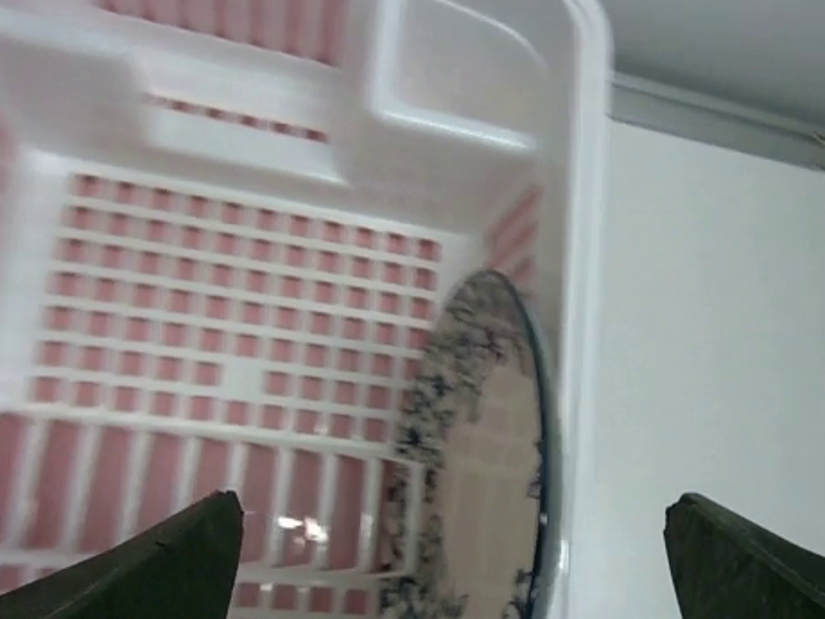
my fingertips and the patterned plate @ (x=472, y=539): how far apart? 17.4 centimetres
